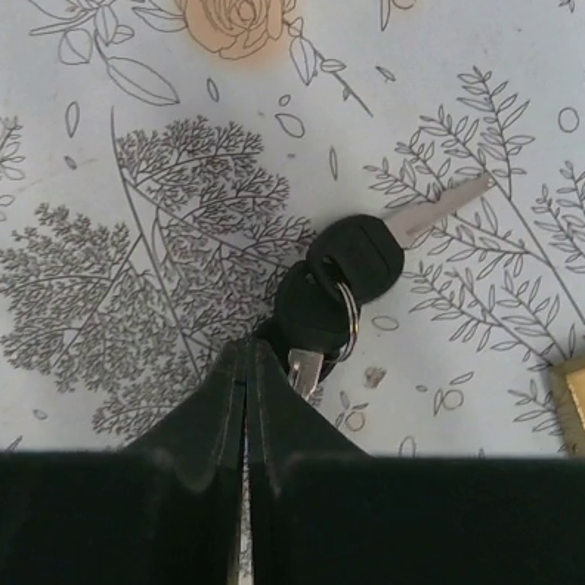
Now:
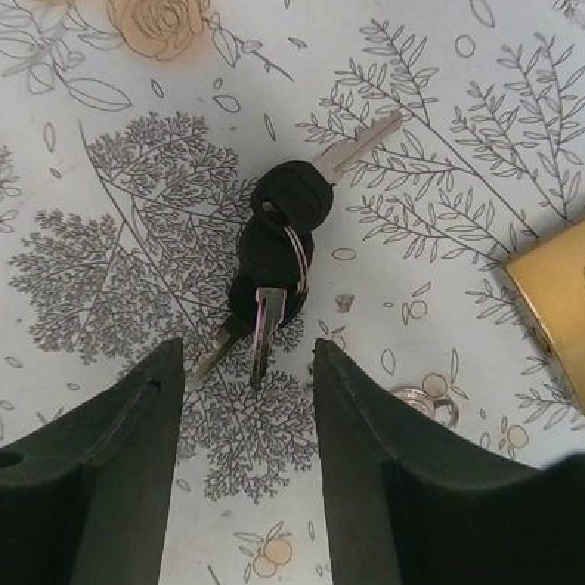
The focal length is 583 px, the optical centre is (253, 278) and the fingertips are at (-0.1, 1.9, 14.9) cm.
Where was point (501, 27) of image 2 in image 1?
out of view
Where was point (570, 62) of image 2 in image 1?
out of view
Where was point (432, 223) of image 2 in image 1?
[489, 308]
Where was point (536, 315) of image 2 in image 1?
out of view
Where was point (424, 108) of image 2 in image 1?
[509, 179]
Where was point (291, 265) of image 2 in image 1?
[335, 328]
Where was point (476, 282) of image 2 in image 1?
[521, 382]
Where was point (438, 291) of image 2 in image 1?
[478, 384]
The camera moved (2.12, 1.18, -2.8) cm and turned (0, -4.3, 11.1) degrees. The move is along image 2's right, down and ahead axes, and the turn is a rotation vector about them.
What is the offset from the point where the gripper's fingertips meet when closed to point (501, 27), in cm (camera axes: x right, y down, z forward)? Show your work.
Match in image 1: out of view, so can't triangulate
Depth by eye: about 17.4 cm
Right of the camera = (x - centre x) * depth / focal length = (501 - 253) * 17.4 / 583 = 7.4 cm
Down from the camera = (y - centre y) * depth / focal length = (27 - 278) * 17.4 / 583 = -7.5 cm
Offset = (right, down, depth) - fingertips = (7.4, -7.5, 17.4) - (-0.1, 1.9, 14.9) = (7.5, -9.4, 2.5) cm
Between the fingers? no
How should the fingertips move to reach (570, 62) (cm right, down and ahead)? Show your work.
Match in image 1: out of view, so can't triangulate
Depth by eye: about 17.5 cm
Right of the camera: about 9.7 cm
Down from the camera: about -6.6 cm
Offset = (right, down, depth) - fingertips = (9.7, -6.6, 17.5) - (-0.1, 1.9, 14.9) = (9.8, -8.5, 2.6) cm
Between the fingers? no
